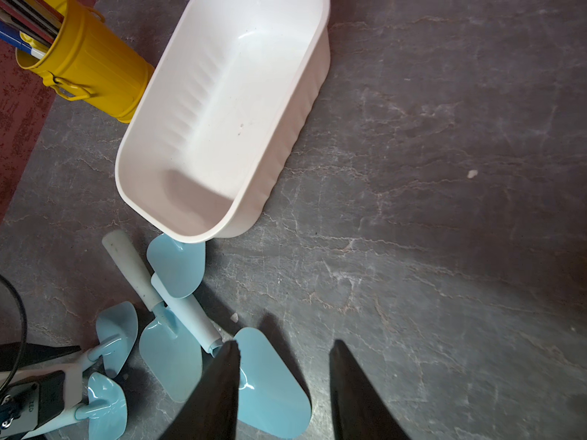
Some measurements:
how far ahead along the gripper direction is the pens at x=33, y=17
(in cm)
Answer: 21.9 cm from the fingertips.
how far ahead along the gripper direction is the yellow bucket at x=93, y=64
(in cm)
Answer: 26.2 cm from the fingertips.
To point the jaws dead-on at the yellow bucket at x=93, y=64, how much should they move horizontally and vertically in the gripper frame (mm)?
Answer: It's 218 mm to the left and 106 mm up in the gripper's frame.
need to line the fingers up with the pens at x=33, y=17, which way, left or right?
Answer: Confirmed: left.
